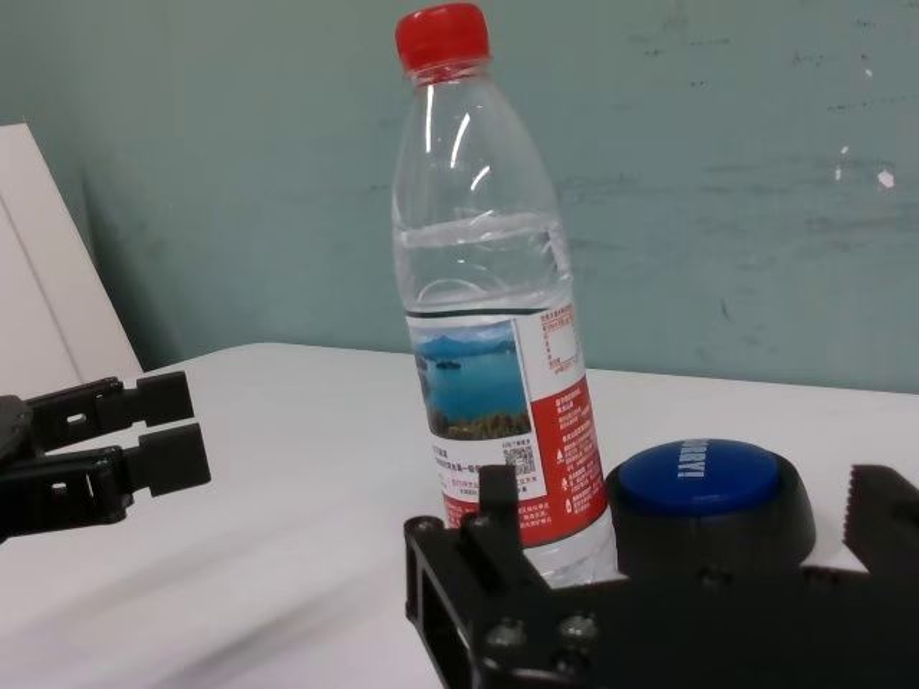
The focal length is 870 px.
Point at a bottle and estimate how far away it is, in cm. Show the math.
Location: (483, 266)
Opposite edges: (405, 311), (571, 284)
Apparent size = √((571 - 405)² + (311 - 284)²) = 168 px
True size ≈ 6.0 cm
Distance from the camera = focal length × true size / apparent size = 870 × 6.0 / 168 = 31.1 cm
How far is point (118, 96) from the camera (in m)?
1.10
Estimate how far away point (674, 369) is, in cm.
61.9
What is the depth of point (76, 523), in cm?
24.7
